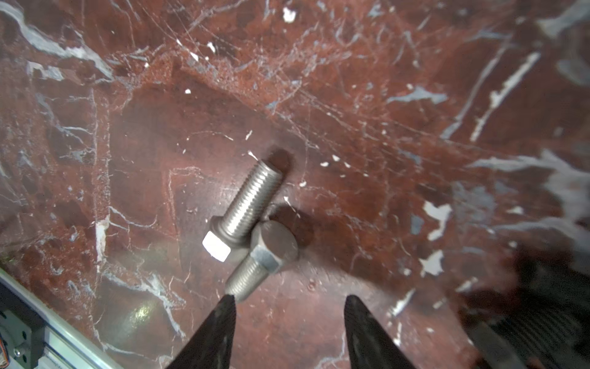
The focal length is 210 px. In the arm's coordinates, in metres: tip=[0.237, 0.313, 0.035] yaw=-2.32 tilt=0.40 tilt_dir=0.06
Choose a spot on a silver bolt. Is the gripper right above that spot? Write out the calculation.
Silver bolt: pixel (266, 252)
Where the gripper would land: (302, 271)
Offset right in the picture ~ -0.011 m
Offset up in the picture ~ 0.021 m
Picture right, in the arm's axes = (cos(yaw), sin(yaw)) = (cos(-2.32), sin(-2.32)) = (-0.681, -0.732)
Picture up, in the arm's axes = (-sin(yaw), cos(yaw)) = (0.732, -0.681)
Move = offset right * picture right + offset up * picture up = -0.011 * (-0.681, -0.732) + 0.021 * (0.732, -0.681) = (0.023, -0.006) m
Target = tip + move = (0.237, 0.313) + (0.023, -0.006) = (0.260, 0.307) m
Length of the move = sqrt(0.023**2 + (-0.006)**2) = 0.024 m
Lined up (within 0.02 m)? 0.024 >= 0.02, so no
